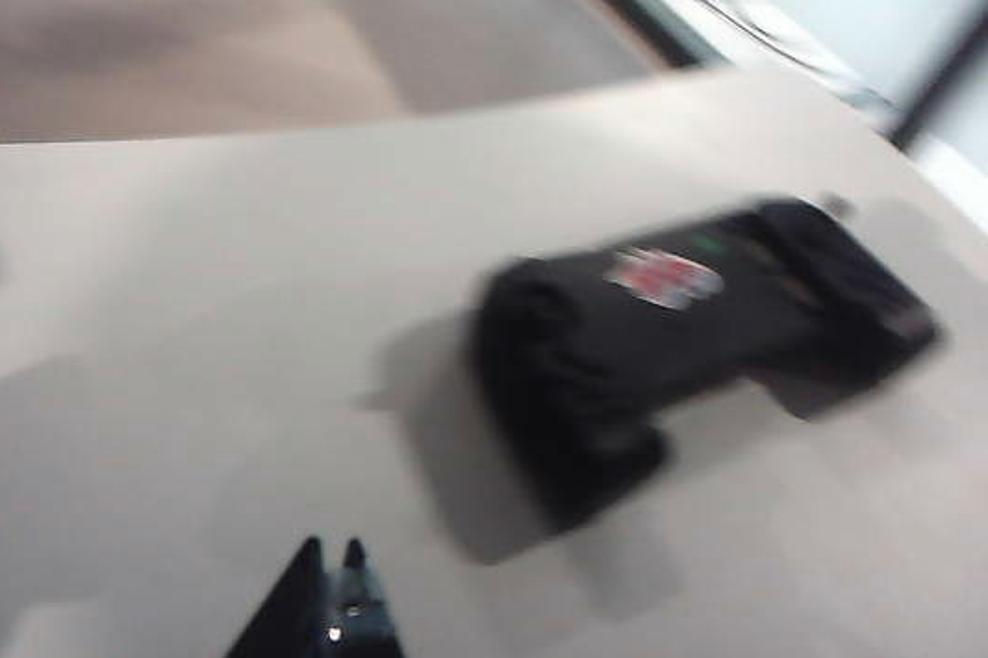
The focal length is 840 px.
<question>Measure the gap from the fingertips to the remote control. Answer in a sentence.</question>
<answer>Distance from the claw tips to the remote control is estimated at 32.2 cm.</answer>
